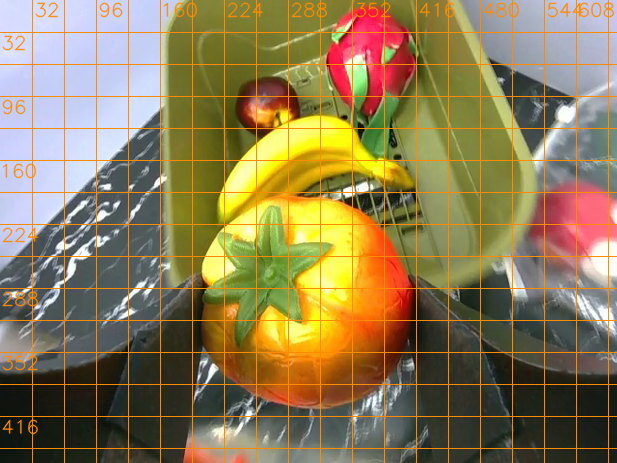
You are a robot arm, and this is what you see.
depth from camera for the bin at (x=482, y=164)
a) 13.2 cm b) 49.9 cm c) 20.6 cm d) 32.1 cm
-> d) 32.1 cm
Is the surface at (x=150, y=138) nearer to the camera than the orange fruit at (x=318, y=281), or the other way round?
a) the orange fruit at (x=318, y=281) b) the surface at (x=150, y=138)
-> a) the orange fruit at (x=318, y=281)
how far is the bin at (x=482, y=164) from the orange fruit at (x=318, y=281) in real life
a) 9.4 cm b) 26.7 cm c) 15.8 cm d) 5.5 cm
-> b) 26.7 cm
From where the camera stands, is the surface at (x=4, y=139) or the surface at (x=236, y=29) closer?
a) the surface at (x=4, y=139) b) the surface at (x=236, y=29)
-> b) the surface at (x=236, y=29)
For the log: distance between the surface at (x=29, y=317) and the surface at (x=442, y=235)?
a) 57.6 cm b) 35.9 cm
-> a) 57.6 cm
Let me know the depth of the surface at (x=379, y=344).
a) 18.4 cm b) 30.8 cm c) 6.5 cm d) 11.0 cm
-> d) 11.0 cm
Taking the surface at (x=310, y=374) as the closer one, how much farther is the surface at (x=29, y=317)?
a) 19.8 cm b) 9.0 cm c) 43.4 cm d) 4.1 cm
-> c) 43.4 cm
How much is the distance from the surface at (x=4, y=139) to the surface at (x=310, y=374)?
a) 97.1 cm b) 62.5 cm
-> b) 62.5 cm
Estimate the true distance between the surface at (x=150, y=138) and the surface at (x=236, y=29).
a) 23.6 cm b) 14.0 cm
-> a) 23.6 cm
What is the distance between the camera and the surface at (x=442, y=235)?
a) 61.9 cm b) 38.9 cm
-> b) 38.9 cm
